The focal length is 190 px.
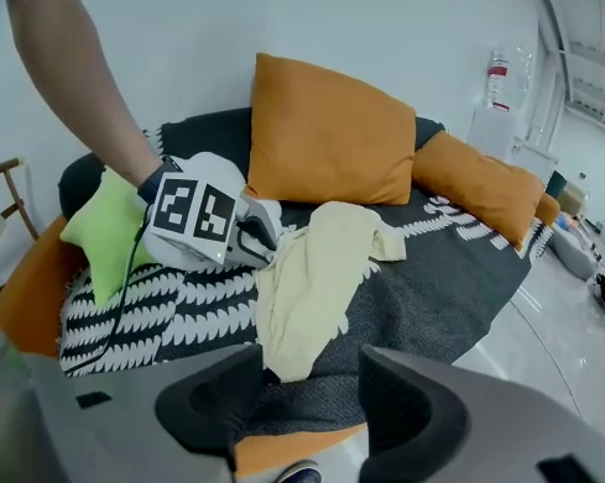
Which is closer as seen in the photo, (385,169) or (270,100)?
(270,100)

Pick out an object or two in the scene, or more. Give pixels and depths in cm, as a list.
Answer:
- shorts (312,276): 32.0 cm

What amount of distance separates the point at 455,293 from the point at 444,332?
0.344 ft

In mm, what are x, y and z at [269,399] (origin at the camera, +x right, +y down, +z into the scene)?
(-39, 178, 171)

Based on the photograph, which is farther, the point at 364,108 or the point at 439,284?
the point at 364,108

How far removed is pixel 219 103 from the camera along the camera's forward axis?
1.548 feet

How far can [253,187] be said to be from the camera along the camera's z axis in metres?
0.463

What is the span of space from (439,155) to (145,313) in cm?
100.5

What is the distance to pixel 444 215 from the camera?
498 mm

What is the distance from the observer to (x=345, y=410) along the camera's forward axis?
0.169 metres

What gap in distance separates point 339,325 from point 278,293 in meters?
0.109

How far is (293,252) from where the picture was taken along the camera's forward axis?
1.205 ft

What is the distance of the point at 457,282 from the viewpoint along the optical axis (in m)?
0.324

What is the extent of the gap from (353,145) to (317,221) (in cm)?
24.0

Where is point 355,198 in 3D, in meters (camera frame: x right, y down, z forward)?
(0.155, -0.128, 0.536)

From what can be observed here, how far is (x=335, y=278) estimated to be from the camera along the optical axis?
1.056 feet

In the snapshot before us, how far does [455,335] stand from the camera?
0.242 m

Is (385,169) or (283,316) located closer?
(283,316)
